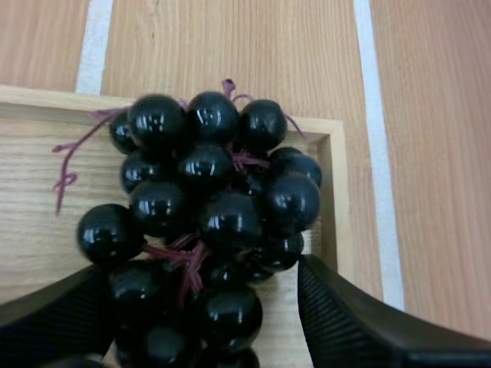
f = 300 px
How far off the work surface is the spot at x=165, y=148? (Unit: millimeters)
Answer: 53
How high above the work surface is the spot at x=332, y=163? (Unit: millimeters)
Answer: 22
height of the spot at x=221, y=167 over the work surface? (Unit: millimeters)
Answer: 57
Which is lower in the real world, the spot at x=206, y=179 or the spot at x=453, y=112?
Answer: spot at x=453, y=112
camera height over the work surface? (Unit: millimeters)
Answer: 150
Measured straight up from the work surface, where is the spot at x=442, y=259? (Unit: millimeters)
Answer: 0
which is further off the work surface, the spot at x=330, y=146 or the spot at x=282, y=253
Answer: spot at x=282, y=253
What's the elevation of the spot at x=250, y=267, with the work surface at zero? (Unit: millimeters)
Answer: 41
